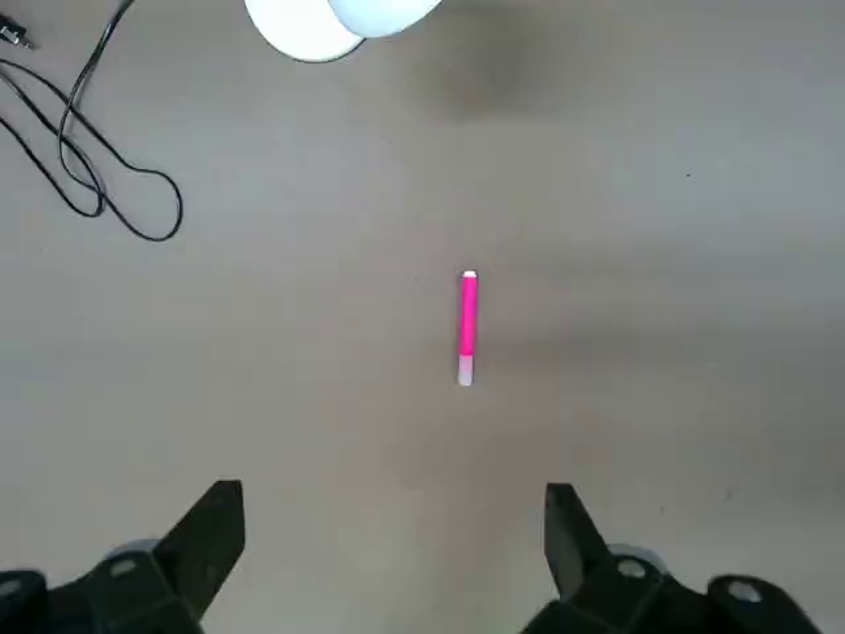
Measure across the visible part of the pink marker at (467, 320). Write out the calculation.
Real size: about 13.3 cm
Opposite edges: (465, 386), (470, 271)
Size in pixels = sqrt((470 - 465)^2 + (386 - 271)^2) = 115 px
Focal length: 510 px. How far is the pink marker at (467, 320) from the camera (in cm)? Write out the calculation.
Distance from the camera = focal length * real size / size in pixels = 510 * 13.3 / 115 = 59.0 cm
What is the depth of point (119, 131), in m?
0.549
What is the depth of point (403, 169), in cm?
55.7
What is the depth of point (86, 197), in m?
0.562
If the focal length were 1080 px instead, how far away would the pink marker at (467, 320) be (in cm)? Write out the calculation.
Distance from the camera = focal length * real size / size in pixels = 1080 * 13.3 / 115 = 124.9 cm
